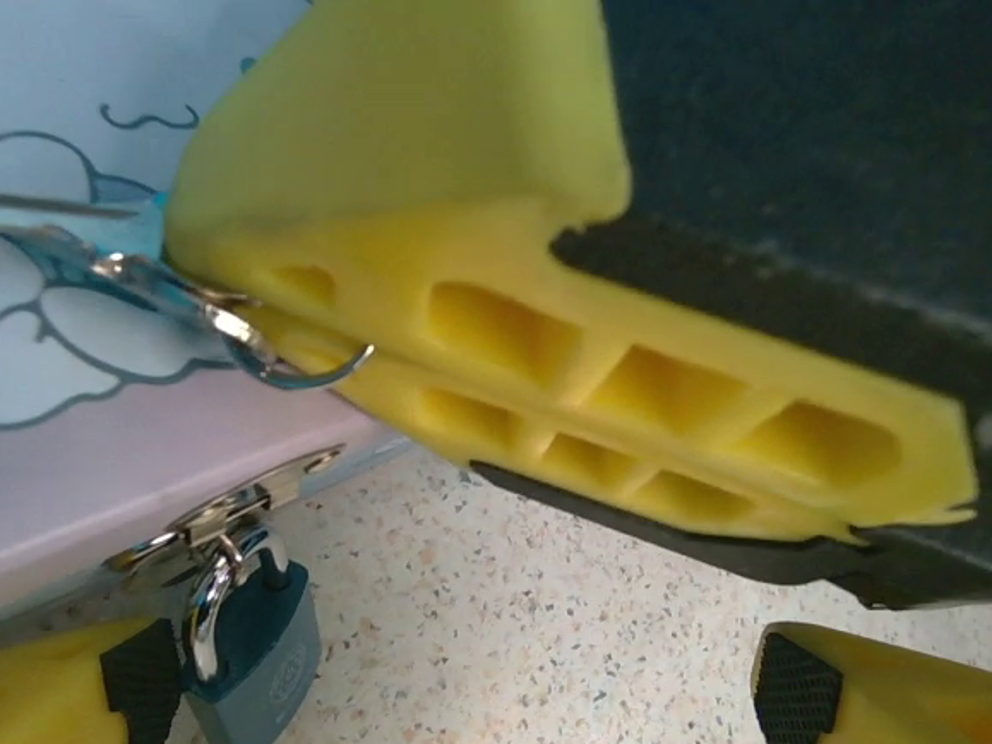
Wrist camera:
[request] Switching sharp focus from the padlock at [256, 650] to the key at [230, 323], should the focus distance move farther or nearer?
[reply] nearer
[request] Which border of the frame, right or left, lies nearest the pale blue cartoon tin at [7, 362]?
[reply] left
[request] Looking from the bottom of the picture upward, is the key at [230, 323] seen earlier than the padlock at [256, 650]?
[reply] no
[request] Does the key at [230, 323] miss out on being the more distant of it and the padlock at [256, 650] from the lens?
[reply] yes
